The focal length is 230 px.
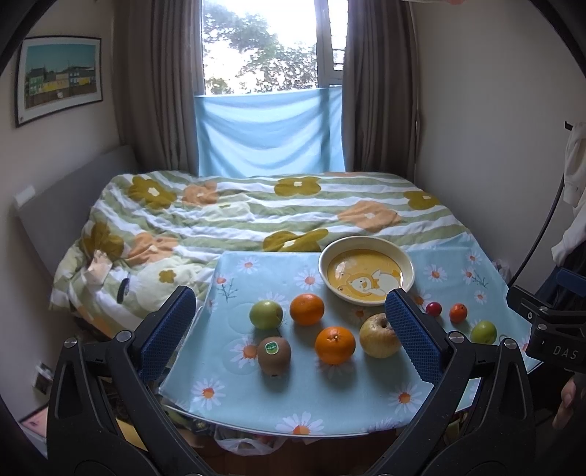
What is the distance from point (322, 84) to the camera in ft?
4.625

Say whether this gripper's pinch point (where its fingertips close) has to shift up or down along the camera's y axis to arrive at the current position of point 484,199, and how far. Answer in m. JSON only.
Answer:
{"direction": "up", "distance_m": 0.157}

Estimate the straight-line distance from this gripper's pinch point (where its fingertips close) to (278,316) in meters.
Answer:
0.237

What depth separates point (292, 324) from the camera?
0.360 metres

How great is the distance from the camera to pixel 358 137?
1.496 meters

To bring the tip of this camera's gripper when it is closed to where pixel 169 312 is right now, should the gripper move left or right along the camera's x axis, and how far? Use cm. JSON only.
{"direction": "left", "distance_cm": 5.3}

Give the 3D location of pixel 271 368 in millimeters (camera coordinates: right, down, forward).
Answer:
(-28, 202, 267)

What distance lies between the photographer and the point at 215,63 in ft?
4.224

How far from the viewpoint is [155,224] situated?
97.0 centimetres

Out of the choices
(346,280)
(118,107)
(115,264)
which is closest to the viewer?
(346,280)

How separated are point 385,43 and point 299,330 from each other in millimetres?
1667

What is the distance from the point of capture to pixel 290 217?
3.326ft

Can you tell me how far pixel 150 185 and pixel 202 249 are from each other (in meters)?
0.633

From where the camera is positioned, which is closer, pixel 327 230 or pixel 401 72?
pixel 327 230

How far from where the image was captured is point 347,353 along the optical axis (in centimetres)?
27.2

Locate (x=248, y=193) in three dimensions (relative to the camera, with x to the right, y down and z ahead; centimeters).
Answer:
(-23.4, -16.5, 120.2)

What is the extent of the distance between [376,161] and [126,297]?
1695 mm

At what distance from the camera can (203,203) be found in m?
1.179

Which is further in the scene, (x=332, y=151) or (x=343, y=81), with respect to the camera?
(x=332, y=151)

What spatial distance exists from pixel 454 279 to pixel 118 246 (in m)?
1.181

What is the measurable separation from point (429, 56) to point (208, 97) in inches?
61.68

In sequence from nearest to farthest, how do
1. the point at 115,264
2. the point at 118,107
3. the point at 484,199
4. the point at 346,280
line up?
the point at 346,280 < the point at 115,264 < the point at 484,199 < the point at 118,107

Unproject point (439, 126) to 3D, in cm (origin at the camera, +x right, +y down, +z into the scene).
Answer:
(91.6, -60.4, 109.0)

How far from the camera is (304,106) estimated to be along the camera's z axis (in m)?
1.477

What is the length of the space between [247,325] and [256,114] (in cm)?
149.4

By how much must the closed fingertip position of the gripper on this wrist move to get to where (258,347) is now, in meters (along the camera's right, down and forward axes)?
(-0.050, 0.150, 0.167)

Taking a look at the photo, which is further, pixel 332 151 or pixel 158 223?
pixel 332 151
